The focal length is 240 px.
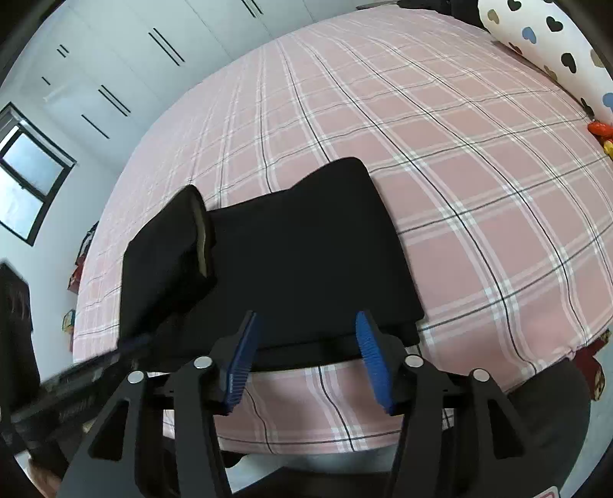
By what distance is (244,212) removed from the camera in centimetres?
29.1

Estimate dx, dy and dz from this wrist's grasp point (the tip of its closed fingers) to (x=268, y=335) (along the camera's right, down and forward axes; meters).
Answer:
(-0.039, 0.032, 0.078)

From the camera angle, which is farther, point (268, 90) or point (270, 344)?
point (268, 90)

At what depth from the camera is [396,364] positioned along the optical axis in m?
0.083

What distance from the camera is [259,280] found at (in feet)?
0.762

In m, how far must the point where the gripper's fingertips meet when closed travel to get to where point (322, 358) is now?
0.074

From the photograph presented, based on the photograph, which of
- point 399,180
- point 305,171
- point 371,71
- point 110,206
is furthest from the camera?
point 110,206

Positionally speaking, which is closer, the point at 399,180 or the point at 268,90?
the point at 399,180

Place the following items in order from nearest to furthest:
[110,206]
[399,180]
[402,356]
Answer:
[402,356] → [399,180] → [110,206]

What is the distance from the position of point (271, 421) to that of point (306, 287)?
13.4 cm

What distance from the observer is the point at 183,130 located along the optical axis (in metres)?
0.638

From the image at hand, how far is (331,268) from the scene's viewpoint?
0.672ft

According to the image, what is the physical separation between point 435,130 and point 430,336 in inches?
9.65

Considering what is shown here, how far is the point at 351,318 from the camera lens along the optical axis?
183mm

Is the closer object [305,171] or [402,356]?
[402,356]

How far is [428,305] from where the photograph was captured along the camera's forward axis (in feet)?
0.570

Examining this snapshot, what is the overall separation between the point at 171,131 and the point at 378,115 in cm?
82.5

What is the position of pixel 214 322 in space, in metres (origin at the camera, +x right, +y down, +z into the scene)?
(-0.101, 0.067, 0.234)

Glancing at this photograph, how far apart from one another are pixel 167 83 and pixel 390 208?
252.6 cm

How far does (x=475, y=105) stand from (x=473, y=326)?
322mm

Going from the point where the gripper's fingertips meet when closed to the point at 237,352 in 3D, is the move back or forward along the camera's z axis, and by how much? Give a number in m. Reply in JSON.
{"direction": "back", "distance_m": 0.037}

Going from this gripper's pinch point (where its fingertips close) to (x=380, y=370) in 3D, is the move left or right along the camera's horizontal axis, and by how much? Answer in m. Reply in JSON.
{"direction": "right", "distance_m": 0.027}

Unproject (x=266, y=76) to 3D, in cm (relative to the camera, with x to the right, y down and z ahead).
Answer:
(-13.1, -54.9, 55.7)

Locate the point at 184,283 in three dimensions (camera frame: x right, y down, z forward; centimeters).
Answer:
(-14.7, 2.8, 25.3)

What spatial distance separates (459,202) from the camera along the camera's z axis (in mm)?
195

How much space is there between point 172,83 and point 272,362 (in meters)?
2.559

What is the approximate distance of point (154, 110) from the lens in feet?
5.593
